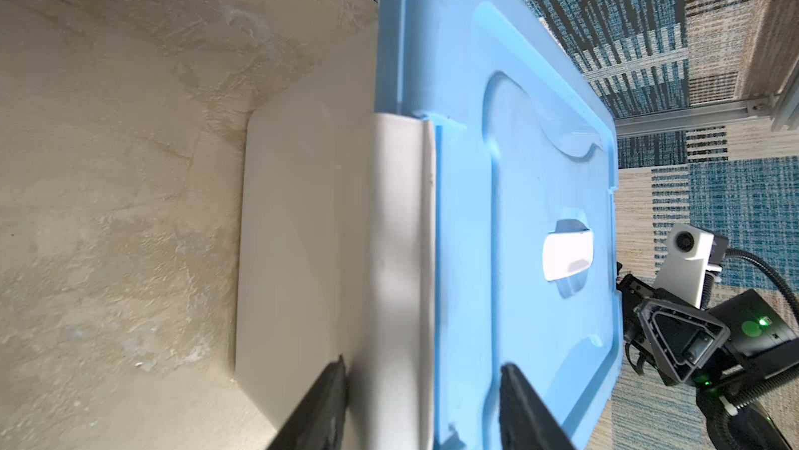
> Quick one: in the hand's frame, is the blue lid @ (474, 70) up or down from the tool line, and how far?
up: 0.070 metres
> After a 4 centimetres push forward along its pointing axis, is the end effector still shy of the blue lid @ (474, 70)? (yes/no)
yes
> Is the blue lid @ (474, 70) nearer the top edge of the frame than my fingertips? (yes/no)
yes
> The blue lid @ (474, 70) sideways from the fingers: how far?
right: 0.020 metres
